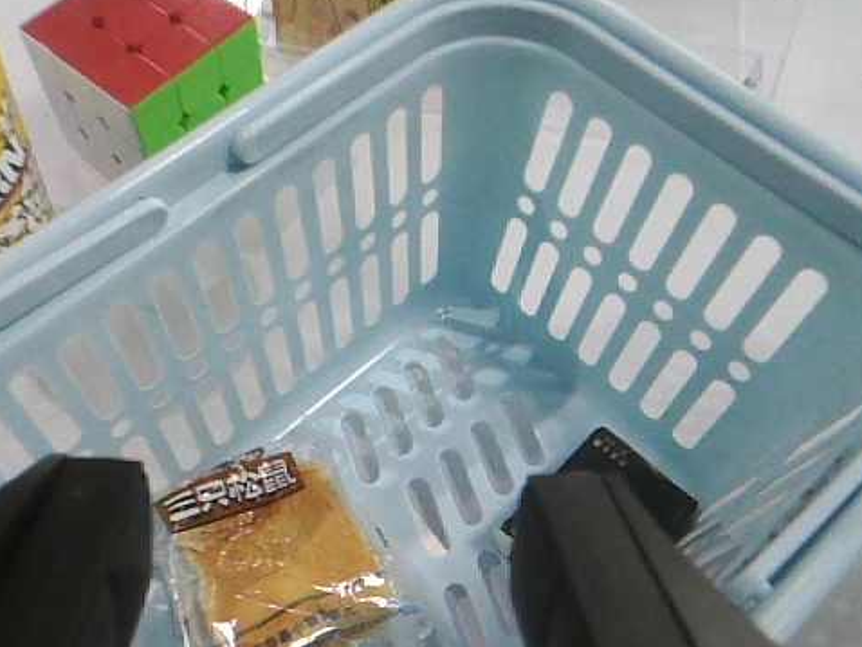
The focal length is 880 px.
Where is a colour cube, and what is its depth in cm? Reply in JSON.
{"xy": [143, 51], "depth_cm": 45.3}
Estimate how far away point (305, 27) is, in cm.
55.0
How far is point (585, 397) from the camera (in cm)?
44.1
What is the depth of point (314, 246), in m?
0.36
